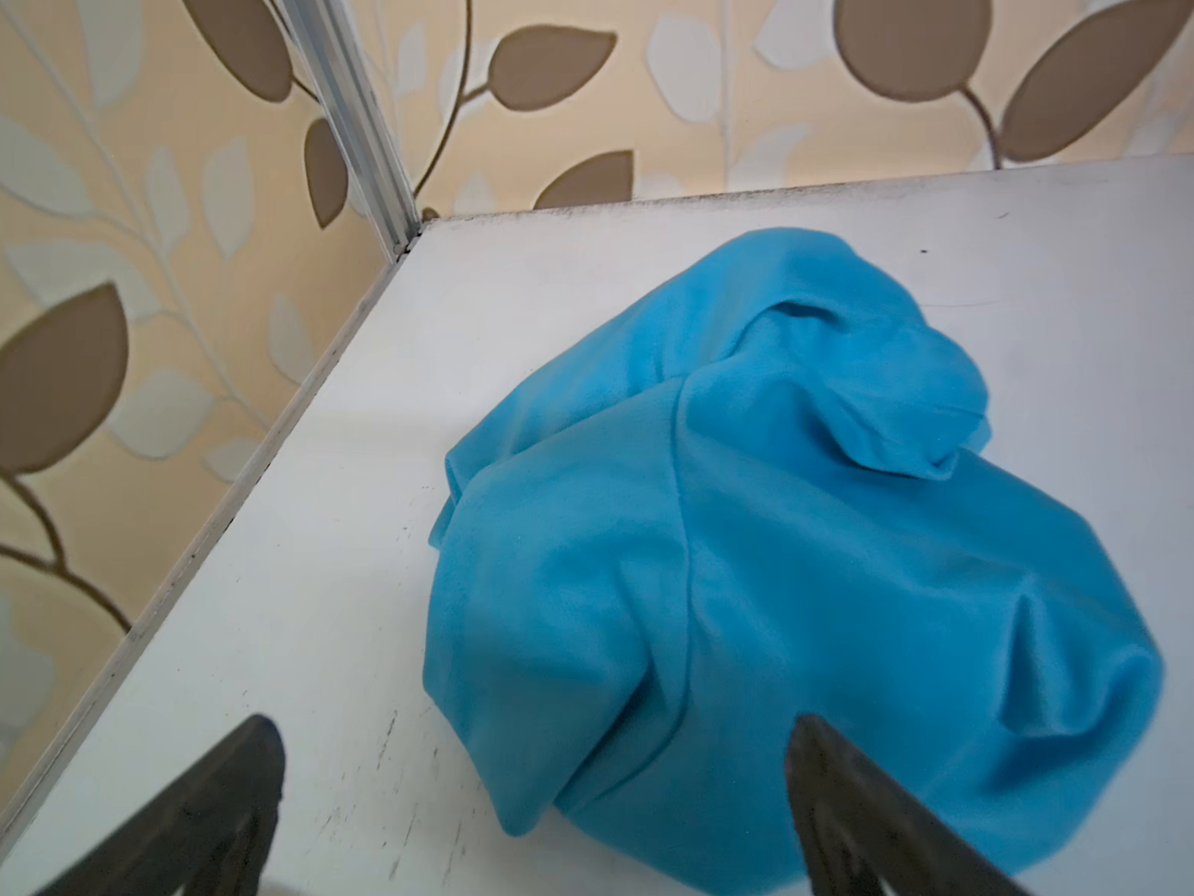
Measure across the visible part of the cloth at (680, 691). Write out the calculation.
True span ≈ 20.0 cm
Edge pixels: (500, 820), (997, 467)
Span in the image = √((997 - 500)² + (820 - 467)²) = 610 px
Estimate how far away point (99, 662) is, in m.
0.296
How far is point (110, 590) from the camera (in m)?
0.302
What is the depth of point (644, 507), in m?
0.144
